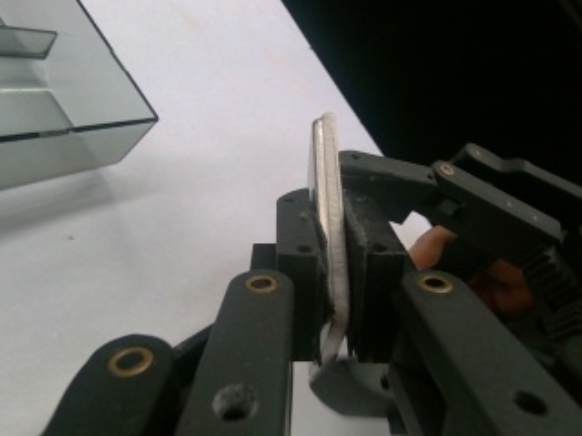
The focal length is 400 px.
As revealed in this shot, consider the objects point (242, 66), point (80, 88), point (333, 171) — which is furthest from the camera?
point (242, 66)

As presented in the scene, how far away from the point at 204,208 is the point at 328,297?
0.154 meters

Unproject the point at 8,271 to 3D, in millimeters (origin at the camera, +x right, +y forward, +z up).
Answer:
(-99, 135, -19)

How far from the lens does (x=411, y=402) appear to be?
0.072m

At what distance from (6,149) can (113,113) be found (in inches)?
2.44

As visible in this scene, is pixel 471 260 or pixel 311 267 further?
pixel 471 260

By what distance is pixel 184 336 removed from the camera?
0.572ft

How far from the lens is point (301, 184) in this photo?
1.068ft

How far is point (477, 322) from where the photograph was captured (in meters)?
0.062

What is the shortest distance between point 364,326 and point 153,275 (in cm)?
12.4

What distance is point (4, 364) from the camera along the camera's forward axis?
4.77 inches

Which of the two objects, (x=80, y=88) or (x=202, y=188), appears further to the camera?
(x=202, y=188)

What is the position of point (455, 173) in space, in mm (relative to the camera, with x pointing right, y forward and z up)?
(60, 145, 16)

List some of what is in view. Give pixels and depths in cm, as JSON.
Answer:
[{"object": "card", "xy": [324, 171], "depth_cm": 10.6}]

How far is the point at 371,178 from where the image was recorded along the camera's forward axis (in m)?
0.135

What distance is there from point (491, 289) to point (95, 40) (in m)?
0.198

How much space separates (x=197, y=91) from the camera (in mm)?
278

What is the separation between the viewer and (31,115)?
0.169 metres
